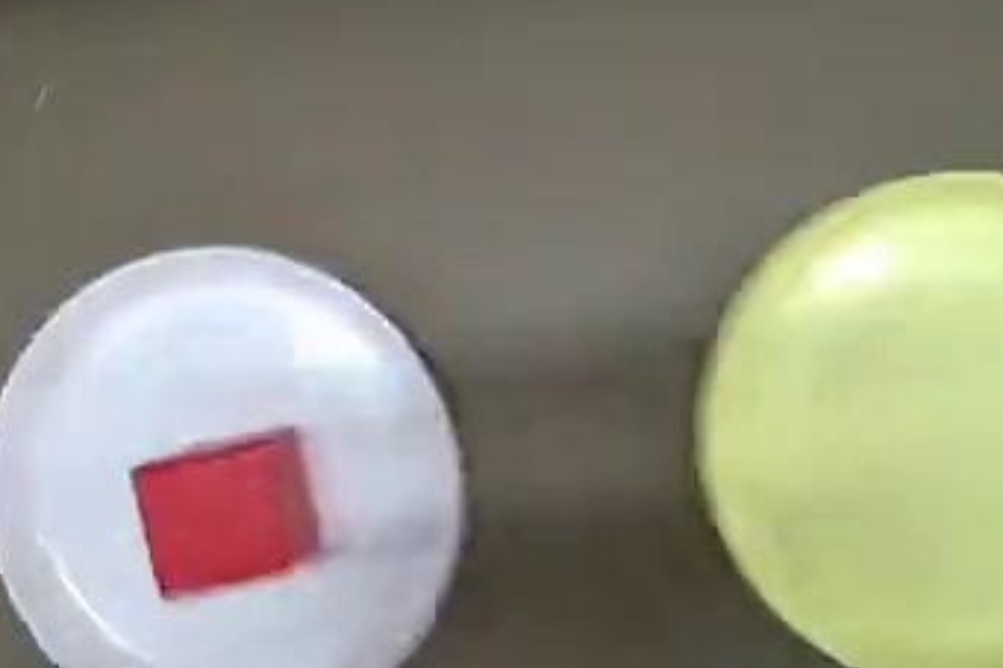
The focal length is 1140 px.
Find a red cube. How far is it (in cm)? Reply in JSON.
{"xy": [225, 507], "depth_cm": 38.6}
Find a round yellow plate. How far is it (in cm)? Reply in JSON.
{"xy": [975, 395], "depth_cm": 40.2}
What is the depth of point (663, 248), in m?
0.42
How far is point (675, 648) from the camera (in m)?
0.42
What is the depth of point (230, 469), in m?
0.38
